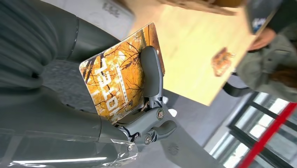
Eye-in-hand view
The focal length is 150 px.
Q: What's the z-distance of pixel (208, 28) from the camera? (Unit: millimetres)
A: That's 347 millimetres.
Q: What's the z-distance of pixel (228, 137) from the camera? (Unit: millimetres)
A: That's 2831 millimetres.
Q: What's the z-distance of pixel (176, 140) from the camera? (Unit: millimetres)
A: That's 1096 millimetres.
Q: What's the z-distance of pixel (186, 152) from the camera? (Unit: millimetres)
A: That's 1026 millimetres.
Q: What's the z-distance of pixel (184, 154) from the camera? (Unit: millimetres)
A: That's 1029 millimetres.
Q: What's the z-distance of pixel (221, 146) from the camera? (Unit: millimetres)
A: That's 2870 millimetres.
